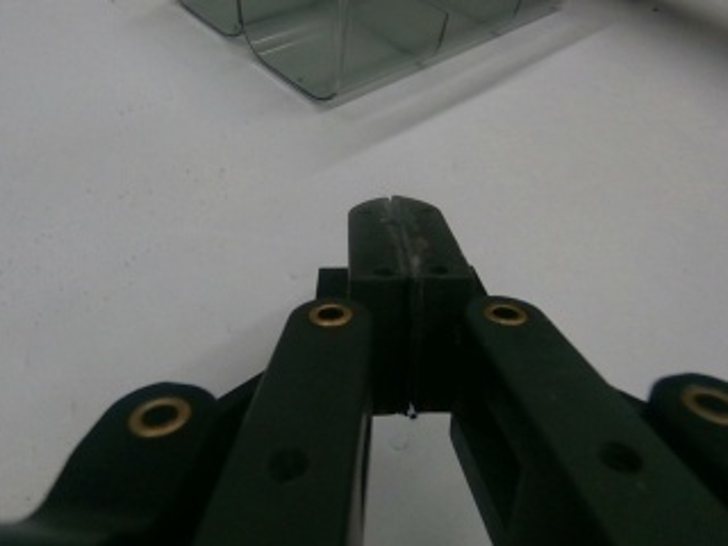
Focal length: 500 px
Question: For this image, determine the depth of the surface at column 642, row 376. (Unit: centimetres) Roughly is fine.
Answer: 14 cm from the camera.

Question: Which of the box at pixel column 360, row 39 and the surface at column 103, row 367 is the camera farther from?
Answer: The box at pixel column 360, row 39 lies farther out.

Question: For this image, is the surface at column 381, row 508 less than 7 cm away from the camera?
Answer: No.

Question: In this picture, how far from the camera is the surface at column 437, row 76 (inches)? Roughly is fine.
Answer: I'd estimate 9 in.

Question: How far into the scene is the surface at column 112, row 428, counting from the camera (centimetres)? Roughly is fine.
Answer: That's 6 cm.

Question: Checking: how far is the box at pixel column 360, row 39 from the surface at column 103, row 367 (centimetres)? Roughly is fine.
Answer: That's roughly 18 cm.

